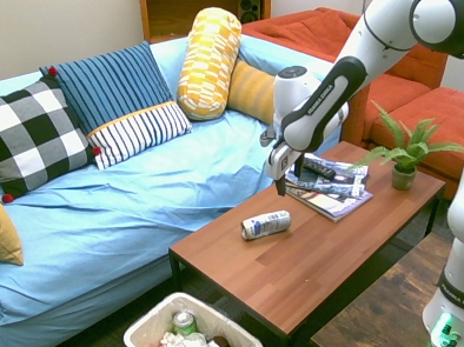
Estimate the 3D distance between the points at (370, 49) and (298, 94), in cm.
23.7
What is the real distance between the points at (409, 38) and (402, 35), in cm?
1.5
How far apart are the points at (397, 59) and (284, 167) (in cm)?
40.6
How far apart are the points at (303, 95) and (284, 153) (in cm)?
15.3
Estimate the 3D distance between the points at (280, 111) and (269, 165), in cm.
13.6
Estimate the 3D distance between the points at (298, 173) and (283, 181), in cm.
10.6
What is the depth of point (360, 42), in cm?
84.2
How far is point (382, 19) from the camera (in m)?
0.793
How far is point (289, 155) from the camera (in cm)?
116.4
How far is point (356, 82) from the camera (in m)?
0.860
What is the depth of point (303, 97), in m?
1.048
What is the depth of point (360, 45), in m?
0.842
